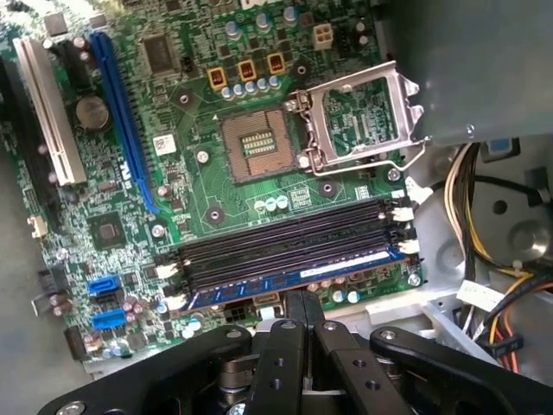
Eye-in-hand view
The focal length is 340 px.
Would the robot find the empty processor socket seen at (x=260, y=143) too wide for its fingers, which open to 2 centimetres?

yes

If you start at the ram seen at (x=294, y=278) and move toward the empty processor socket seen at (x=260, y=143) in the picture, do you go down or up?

up

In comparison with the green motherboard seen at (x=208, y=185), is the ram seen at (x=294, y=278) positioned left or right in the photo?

right

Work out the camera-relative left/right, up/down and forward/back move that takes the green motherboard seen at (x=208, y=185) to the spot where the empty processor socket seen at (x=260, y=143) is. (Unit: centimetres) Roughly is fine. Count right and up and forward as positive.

[+3, +3, +0]

